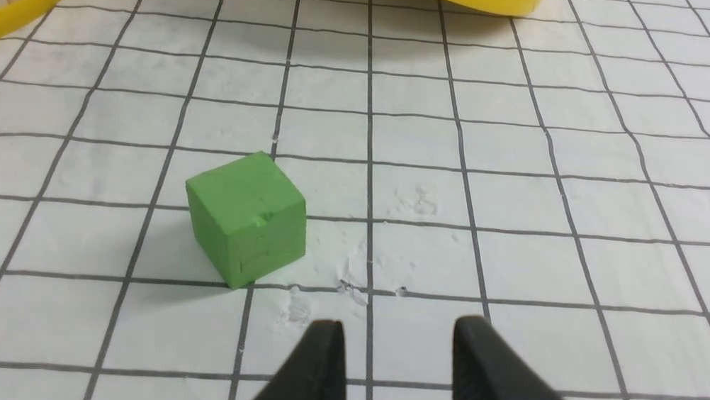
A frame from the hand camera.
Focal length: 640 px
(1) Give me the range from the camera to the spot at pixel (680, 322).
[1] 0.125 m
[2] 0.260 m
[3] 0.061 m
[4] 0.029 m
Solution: 2
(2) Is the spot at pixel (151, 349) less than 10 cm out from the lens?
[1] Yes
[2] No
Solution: 2
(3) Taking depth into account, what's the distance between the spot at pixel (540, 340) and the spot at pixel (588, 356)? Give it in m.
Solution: 0.019 m
